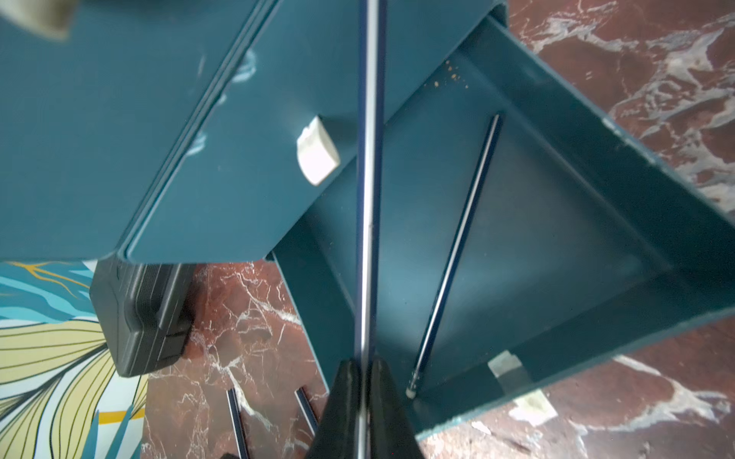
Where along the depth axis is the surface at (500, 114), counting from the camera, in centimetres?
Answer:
Roughly 17.2 cm.
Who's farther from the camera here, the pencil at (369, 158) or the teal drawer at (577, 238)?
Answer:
That's the teal drawer.
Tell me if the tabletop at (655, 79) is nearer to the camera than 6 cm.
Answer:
no
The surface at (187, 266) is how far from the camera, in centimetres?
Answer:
Somewhere near 30.7 cm.
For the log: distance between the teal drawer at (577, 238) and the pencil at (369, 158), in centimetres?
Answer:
Just about 14.7 cm.
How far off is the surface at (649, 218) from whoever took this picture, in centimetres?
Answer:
The depth is 12.0 cm.
